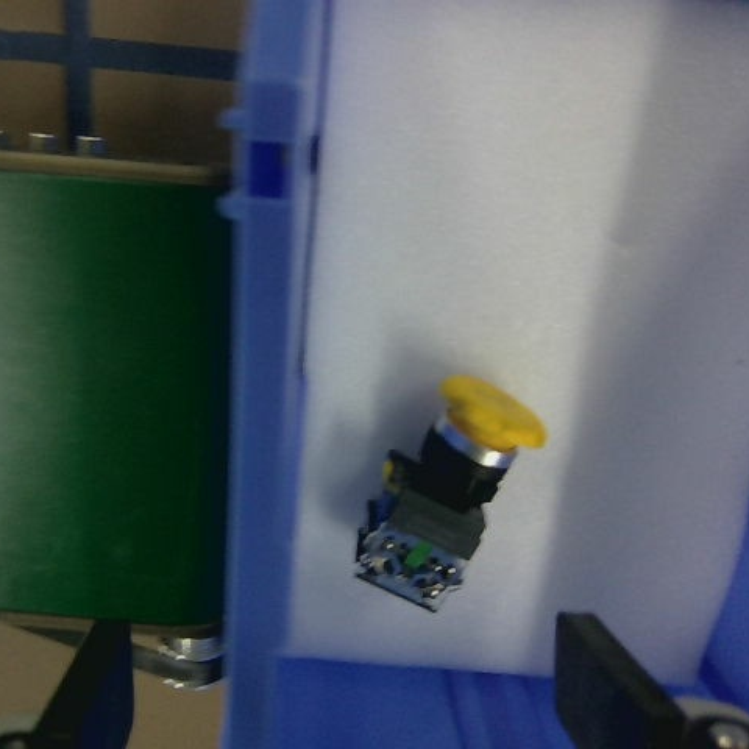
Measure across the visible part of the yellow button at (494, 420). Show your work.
Actual size ≈ 4.0 cm
Opposite edges: (442, 385), (534, 447)
Apparent size = √((534 − 442)² + (447 − 385)²) = 111 px
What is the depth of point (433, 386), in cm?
26.5
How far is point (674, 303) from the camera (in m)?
0.251
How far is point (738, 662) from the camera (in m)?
0.277
